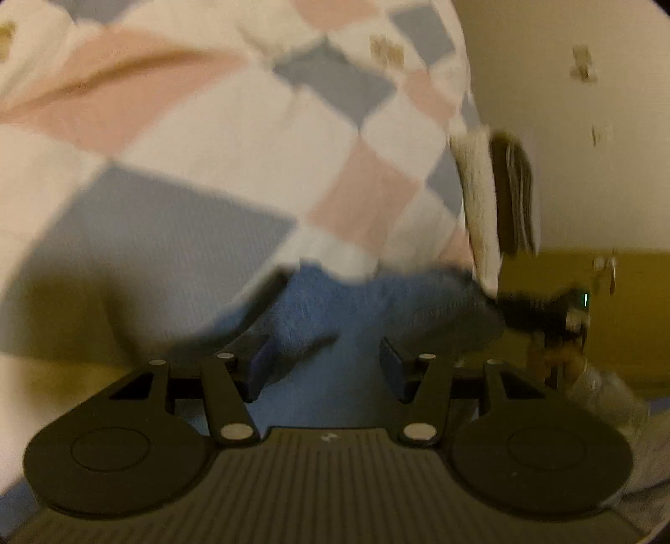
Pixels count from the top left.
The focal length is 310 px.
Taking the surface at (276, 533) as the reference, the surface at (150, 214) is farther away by 5 inches.
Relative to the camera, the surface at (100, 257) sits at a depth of 5 inches.
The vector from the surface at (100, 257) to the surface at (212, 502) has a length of 6 inches.
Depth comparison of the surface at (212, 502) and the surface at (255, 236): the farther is the surface at (255, 236).
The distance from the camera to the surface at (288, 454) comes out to 2 inches.
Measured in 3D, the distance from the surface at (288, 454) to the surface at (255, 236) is 6 inches.
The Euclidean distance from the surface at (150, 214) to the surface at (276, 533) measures 6 inches.
